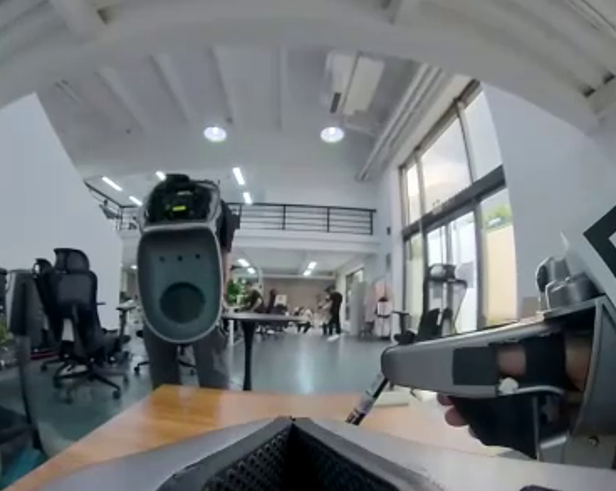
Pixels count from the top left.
**Question:** The surface at (482, 240) or the surface at (225, 114): which one is nearer the camera?
**Answer:** Should be the surface at (482, 240).

**Question:** checking depth order, the surface at (454, 82) or the surface at (454, 307) nearer the camera?
**Answer:** Closer: the surface at (454, 307)

**Question:** Quick one: the surface at (47, 302) nearer the lens than the surface at (249, 240)? True or false?
**Answer:** true

**Question:** What's the camera depth reading for the surface at (477, 287)?
**Answer:** The depth is 11.3 feet.

